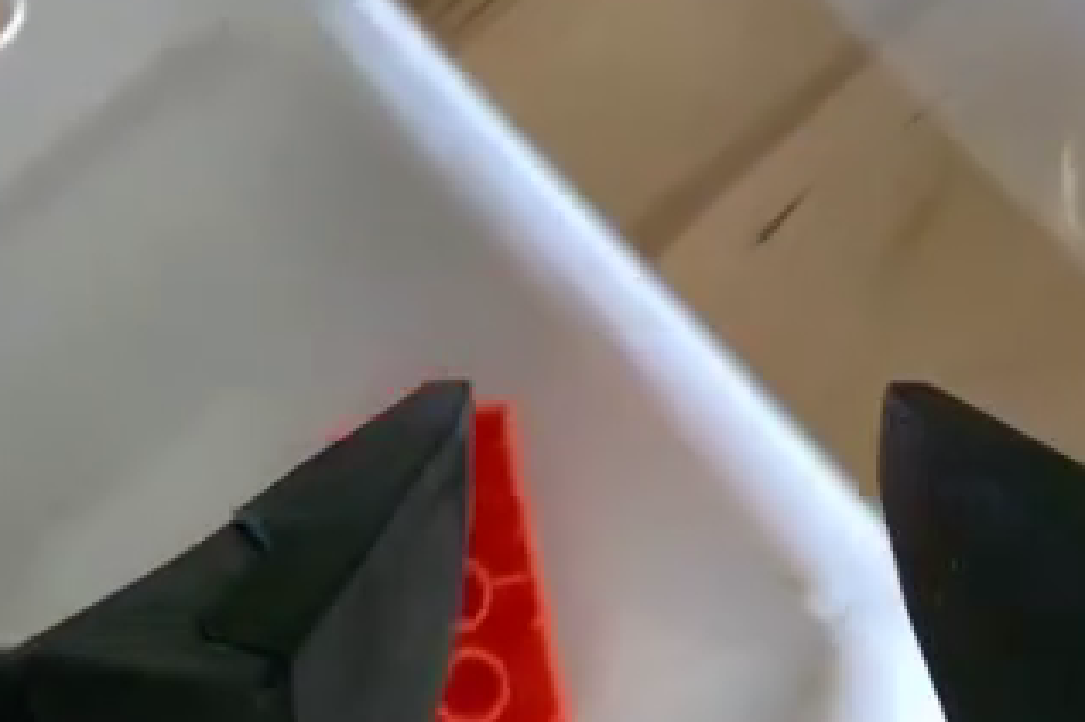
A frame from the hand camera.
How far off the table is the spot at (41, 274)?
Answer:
0.0 in
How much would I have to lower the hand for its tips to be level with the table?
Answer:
4.5 in
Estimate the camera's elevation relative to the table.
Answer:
8.9 in
